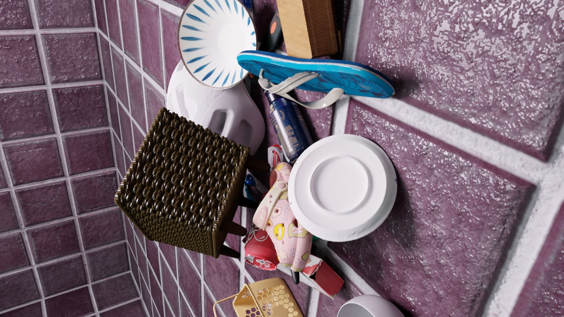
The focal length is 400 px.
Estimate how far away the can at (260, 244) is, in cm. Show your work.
Edge pixels: (254, 224), (268, 270)
Real size: about 9.1 cm
Apparent size = sqrt((268 - 254)^2 + (270 - 224)^2) = 48 px
Distance from the camera = focal length * real size / apparent size = 400 * 9.1 / 48 = 75.8 cm
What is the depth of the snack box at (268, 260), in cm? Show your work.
Edge pixels: (242, 240), (340, 288)
Real size: about 21.9 cm
Apparent size = sqrt((340 - 242)^2 + (288 - 240)^2) = 109 px
Distance from the camera = focal length * real size / apparent size = 400 * 21.9 / 109 = 80.4 cm
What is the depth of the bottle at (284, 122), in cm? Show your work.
Edge pixels: (263, 88), (293, 163)
Real size: about 14.3 cm
Apparent size = sqrt((293 - 263)^2 + (163 - 88)^2) = 81 px
Distance from the camera = focal length * real size / apparent size = 400 * 14.3 / 81 = 70.6 cm
